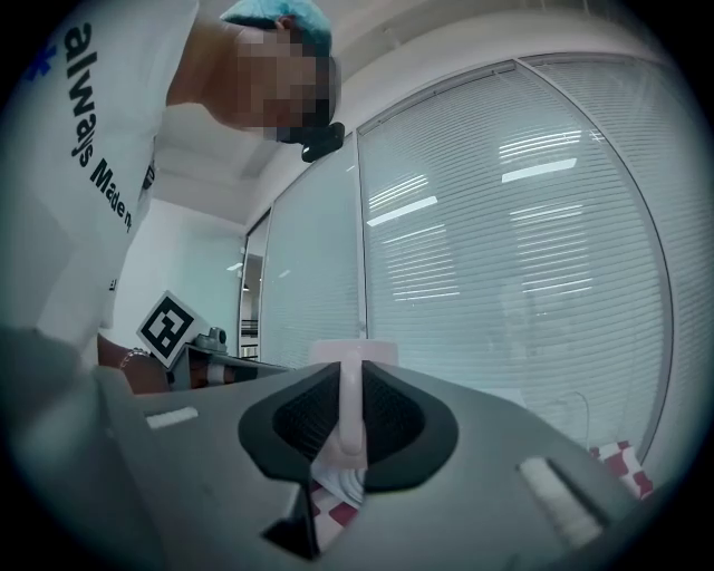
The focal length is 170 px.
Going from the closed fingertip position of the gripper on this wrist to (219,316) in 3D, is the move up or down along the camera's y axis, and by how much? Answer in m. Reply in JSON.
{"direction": "down", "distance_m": 0.449}

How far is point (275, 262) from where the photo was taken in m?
1.477

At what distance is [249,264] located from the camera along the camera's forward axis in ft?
7.873

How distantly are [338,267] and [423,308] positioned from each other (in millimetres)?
528

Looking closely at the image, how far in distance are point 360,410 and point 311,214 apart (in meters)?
1.308

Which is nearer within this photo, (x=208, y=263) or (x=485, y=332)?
(x=485, y=332)

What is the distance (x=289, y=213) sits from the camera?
144.2 centimetres

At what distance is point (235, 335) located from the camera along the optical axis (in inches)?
85.22

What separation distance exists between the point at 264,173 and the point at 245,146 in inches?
21.63

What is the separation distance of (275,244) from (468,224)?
1580 mm

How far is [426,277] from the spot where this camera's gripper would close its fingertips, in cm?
57.9

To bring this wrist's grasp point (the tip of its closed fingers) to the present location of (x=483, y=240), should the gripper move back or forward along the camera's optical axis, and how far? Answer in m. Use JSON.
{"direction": "forward", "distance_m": 0.380}

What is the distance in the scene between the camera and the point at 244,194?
8.100 feet

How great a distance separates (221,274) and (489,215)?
2.974 metres

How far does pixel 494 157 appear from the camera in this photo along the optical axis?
454 mm

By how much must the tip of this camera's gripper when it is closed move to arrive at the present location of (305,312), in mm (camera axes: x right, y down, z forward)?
(-347, 157, 986)

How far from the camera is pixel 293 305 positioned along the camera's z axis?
1184 mm

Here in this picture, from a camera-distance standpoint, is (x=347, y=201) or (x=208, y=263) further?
(x=208, y=263)

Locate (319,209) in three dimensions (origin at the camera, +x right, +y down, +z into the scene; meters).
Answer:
(-0.277, -0.526, 1.150)

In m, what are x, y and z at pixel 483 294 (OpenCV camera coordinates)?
(0.406, 0.043, 0.471)

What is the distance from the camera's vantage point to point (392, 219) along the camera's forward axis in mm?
756

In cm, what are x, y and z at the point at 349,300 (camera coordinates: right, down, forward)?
(-4.3, 9.8, 86.9)

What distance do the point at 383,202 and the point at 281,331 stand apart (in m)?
1.187

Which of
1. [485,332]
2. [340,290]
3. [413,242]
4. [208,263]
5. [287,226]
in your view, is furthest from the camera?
[208,263]

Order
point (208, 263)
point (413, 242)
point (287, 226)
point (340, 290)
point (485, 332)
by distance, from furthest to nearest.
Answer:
1. point (208, 263)
2. point (287, 226)
3. point (340, 290)
4. point (413, 242)
5. point (485, 332)

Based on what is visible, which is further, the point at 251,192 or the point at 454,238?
the point at 251,192

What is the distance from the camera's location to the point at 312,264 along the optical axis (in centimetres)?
110.3
